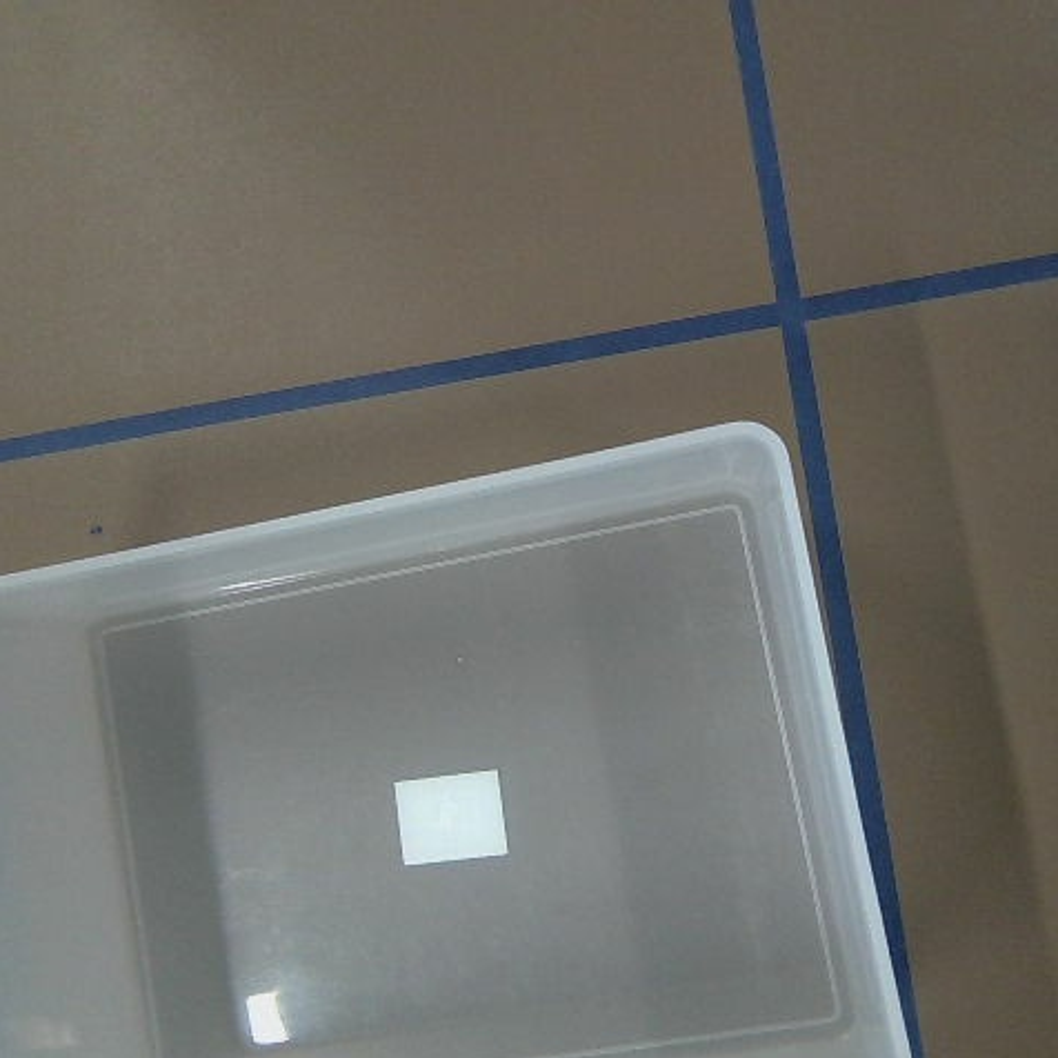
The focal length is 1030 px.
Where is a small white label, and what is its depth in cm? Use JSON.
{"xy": [450, 819], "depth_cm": 43.7}
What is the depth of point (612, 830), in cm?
42.8
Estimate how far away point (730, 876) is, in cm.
42.1
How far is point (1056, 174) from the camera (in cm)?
42.1
